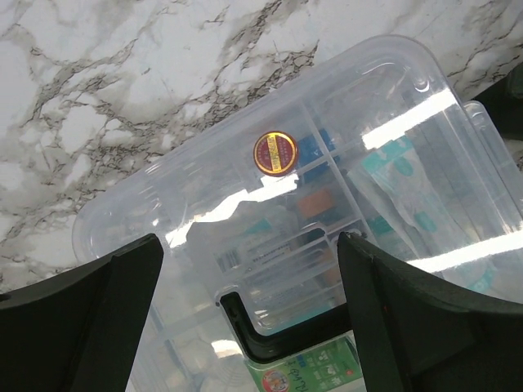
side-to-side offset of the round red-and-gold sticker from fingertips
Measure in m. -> It's 0.013 m right.
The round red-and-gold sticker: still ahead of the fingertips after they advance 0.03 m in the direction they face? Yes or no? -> Yes.
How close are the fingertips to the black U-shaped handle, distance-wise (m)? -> That's about 0.060 m.
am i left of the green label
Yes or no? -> Yes.
